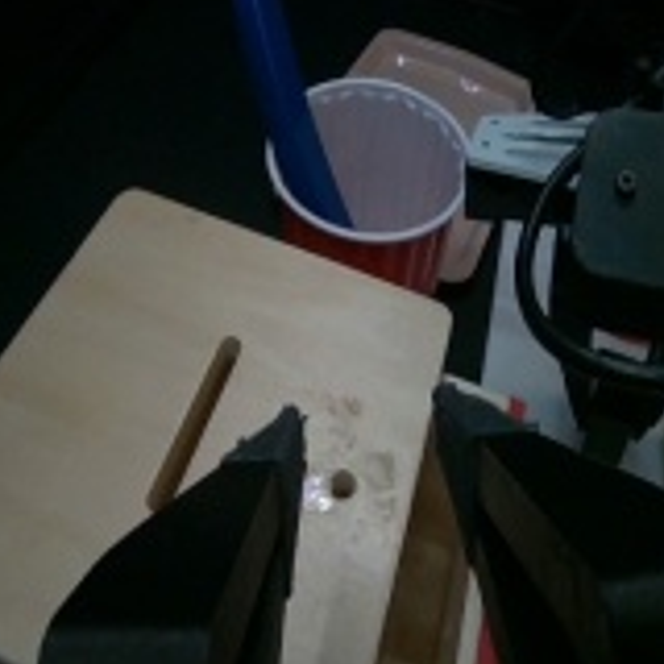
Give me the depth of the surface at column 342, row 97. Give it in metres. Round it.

It's about 0.33 metres away.

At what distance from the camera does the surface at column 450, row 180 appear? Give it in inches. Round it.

Roughly 12 inches from the viewpoint.

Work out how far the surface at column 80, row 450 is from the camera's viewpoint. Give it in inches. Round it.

Estimated at 8 inches.

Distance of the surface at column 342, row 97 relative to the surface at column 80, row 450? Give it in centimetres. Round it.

Best guess: 19 centimetres.

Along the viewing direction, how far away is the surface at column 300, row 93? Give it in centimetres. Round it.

30 centimetres.

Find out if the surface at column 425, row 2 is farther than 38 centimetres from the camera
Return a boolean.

true

